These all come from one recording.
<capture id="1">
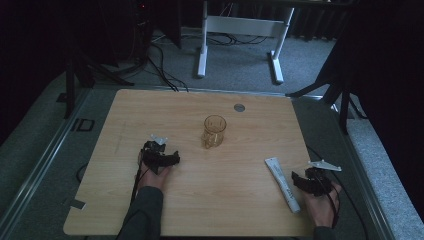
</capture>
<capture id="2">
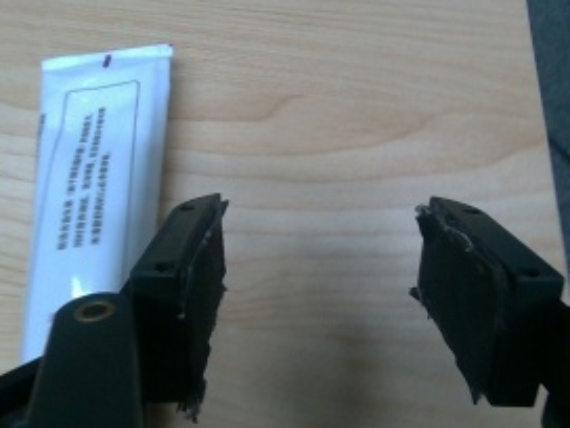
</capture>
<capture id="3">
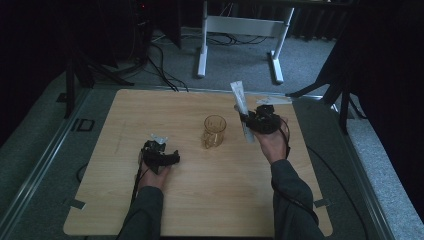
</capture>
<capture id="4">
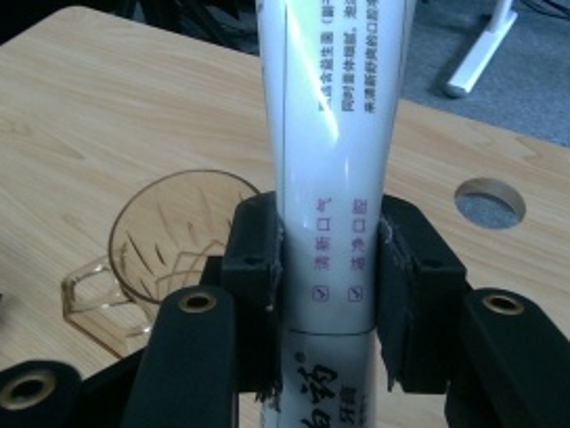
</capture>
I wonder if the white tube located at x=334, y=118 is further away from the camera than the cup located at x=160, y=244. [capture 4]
No
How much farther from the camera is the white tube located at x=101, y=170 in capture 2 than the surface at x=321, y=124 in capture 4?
0.043 metres
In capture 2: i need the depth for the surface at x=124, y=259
Roughly 0.116 metres
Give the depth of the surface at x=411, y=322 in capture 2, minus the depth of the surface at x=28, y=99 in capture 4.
-0.323 metres
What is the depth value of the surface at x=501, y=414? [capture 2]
Roughly 0.124 metres
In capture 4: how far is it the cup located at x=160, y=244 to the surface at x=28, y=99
Roughly 0.305 metres
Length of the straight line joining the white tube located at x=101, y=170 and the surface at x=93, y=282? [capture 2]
Roughly 0.034 metres
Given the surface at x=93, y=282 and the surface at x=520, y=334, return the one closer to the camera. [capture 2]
The surface at x=520, y=334
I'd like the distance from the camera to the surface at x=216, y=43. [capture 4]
Roughly 1.441 metres
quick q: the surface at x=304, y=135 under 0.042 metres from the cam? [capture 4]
No
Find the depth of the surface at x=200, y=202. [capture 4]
Roughly 0.255 metres
